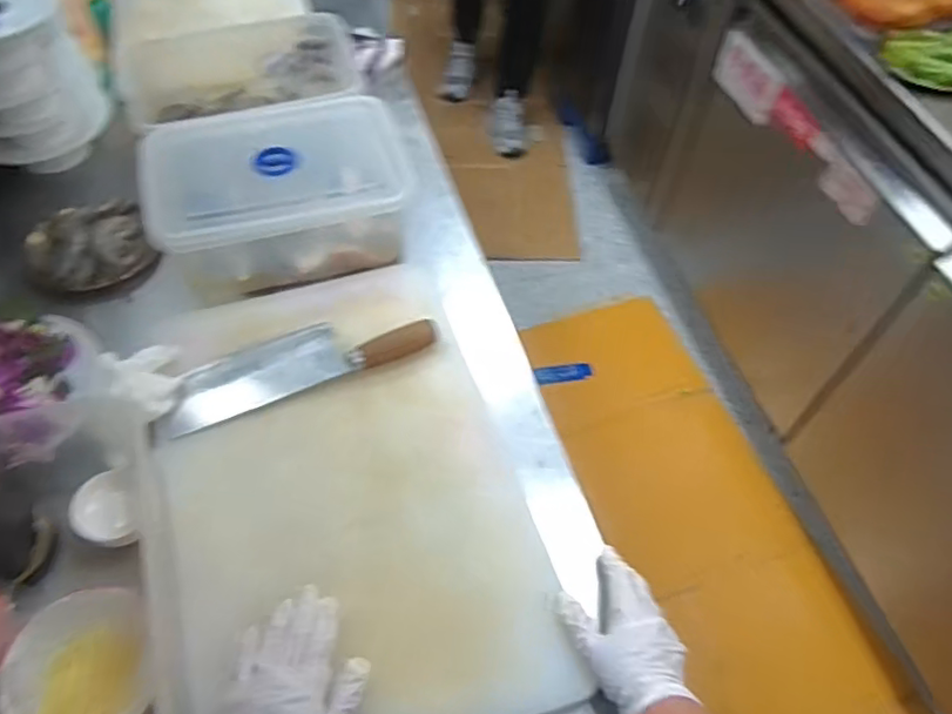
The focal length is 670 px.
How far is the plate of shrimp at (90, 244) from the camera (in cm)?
85.6
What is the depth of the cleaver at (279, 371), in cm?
74.5
